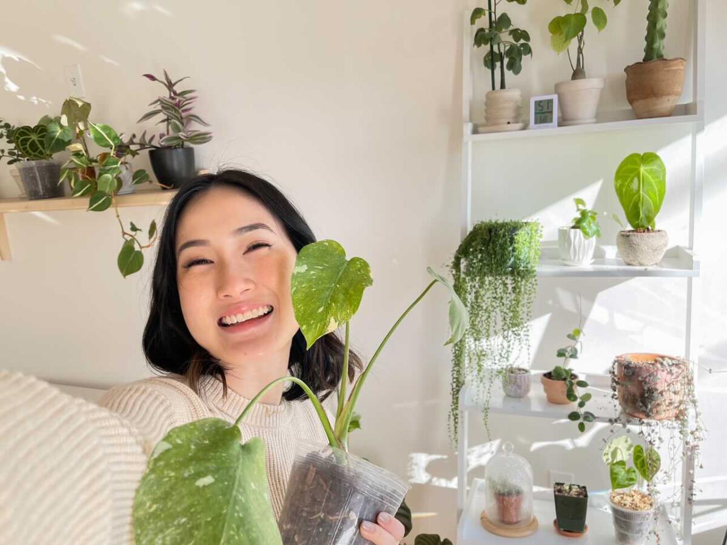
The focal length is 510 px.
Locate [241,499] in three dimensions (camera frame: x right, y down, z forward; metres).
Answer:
(-0.09, 0.17, 0.38)

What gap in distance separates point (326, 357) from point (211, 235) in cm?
43

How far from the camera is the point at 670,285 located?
1591mm

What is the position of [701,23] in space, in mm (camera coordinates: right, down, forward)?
(890, -657, 1356)

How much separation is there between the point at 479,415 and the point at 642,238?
781 mm

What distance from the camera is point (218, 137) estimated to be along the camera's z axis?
2.04m

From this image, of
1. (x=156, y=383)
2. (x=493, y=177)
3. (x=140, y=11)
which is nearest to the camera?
(x=156, y=383)

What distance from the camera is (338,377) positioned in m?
1.11

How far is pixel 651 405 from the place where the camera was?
4.50ft

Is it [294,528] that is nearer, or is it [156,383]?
[294,528]

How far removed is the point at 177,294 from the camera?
92cm

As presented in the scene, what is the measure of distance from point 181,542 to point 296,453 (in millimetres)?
339

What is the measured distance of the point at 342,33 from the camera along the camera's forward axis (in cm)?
182

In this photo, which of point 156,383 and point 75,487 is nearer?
point 75,487

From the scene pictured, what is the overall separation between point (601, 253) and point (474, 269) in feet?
1.51

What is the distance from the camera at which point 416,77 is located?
69.0 inches

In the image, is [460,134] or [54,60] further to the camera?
[54,60]

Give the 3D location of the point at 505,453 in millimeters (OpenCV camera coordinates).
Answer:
(443, 564, 1600)

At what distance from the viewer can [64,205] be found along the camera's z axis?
6.68ft

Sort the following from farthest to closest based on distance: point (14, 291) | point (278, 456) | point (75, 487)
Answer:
1. point (14, 291)
2. point (278, 456)
3. point (75, 487)

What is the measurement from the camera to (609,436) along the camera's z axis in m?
1.69

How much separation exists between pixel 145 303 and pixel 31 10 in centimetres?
137

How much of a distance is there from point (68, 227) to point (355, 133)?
1446mm
